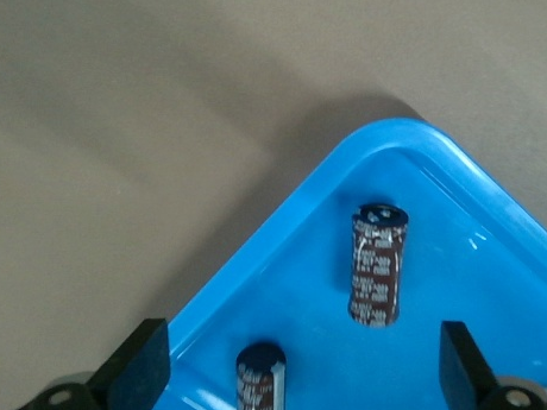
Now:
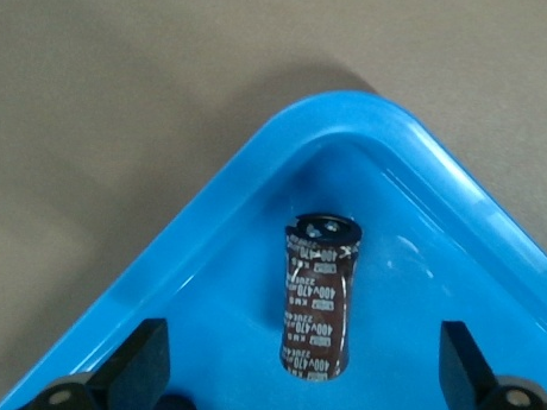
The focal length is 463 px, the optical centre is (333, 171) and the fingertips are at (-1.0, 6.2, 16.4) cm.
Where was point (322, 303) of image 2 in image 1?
[380, 269]
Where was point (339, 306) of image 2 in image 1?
[393, 271]
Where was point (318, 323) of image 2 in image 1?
[377, 284]
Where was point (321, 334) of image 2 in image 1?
[380, 292]
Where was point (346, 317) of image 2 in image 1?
[397, 280]
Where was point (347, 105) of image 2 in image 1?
[397, 128]
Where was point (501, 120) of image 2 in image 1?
[512, 130]
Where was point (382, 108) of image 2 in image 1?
[423, 129]
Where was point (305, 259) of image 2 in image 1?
[368, 237]
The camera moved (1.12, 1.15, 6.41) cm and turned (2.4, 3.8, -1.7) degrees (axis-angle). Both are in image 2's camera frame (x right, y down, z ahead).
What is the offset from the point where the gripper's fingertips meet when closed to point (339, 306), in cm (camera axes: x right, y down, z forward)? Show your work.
Same point in image 1: (393, 271)
Lens distortion: small
With the camera's turn undone = (393, 271) rotated by (-2.4, -3.8, 1.7) degrees = (359, 292)
Parallax in x = 359 − 339 = 20 px
Pixels from centre = 359 − 333 = 26 px
Depth = (focal length × move right − pixels from centre × move ahead) / parallax = (463 × 1.12 − 26 × 6.41) / 20 = (518.56 − 166.66) / 20 = 351.9 / 20 = 17.6 cm
Right of the camera = (x − centre x) × depth / focal length = (339 − 333) × 17.6 / 463 = 0.2 cm
Down from the camera = (y − centre y) × depth / focal length = (306 − 171) × 17.6 / 463 = 5.1 cm
From the fingertips = (right, down, depth) − fingertips = (0.2, 5.1, 17.6) − (-1.0, 6.2, 16.4) = (1.2, -1.1, 1.2) cm
Between the fingers? maybe
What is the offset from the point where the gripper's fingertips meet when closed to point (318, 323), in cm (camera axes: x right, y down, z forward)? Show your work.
Same point in image 1: (377, 284)
Lens distortion: small
With the camera's turn undone = (377, 284) rotated by (-2.4, -3.8, 1.7) degrees = (343, 305)
Parallax in x = 343 − 318 = 25 px
Pixels from centre = 343 − 333 = 10 px
Depth = (focal length × move right − pixels from centre × move ahead) / parallax = (463 × 1.12 − 10 × 6.41) / 25 = (518.56 − 64.1) / 25 = 454.46 / 25 = 18.2 cm
Right of the camera = (x − centre x) × depth / focal length = (318 − 333) × 18.2 / 463 = -0.6 cm
Down from the camera = (y − centre y) × depth / focal length = (323 − 171) × 18.2 / 463 = 6.0 cm
From the fingertips = (right, down, depth) − fingertips = (-0.6, 6.0, 18.2) − (-1.0, 6.2, 16.4) = (0.4, -0.2, 1.8) cm
Between the fingers? no
